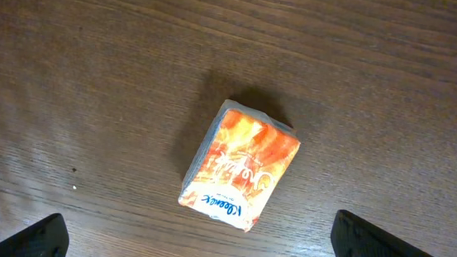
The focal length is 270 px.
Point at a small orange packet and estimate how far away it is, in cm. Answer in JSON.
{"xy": [247, 150], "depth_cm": 16.6}
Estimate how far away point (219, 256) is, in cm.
22.3
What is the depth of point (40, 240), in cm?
7.9
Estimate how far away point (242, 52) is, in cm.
17.2
